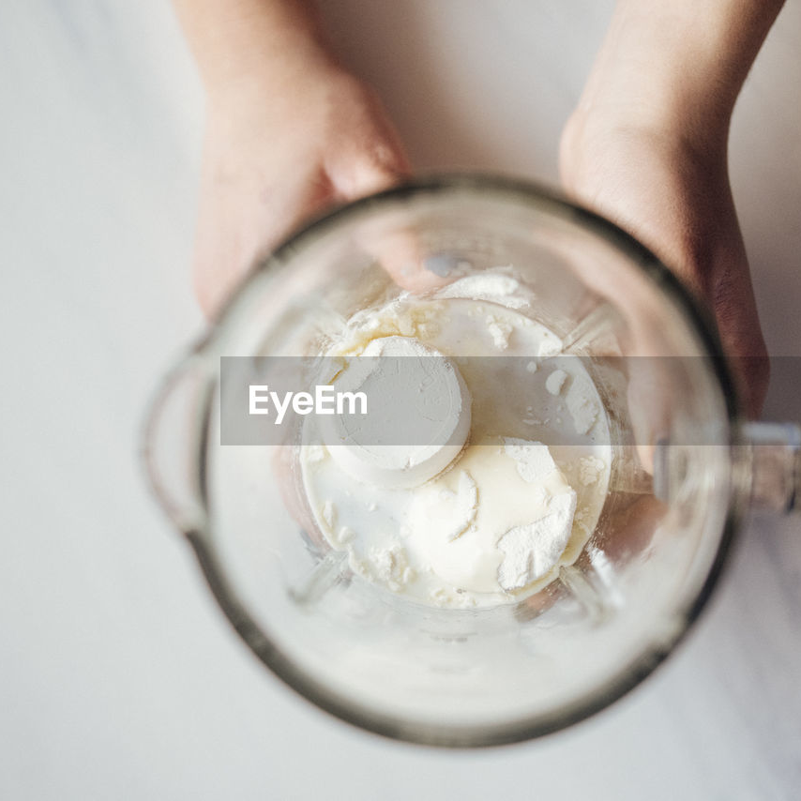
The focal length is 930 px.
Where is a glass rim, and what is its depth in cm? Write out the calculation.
Pixel: (649, 649)
Edges: (429, 745), (510, 178)
Size in the image = sqrt((510 - 429)**2 + (745 - 178)**2) = 573 px
Real size ~ 13.6 cm
Distance = focal length * real size / size in the image = 930 * 13.6 / 573 = 22.1 cm
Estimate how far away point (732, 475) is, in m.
0.218
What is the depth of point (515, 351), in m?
0.299
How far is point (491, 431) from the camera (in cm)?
28.5
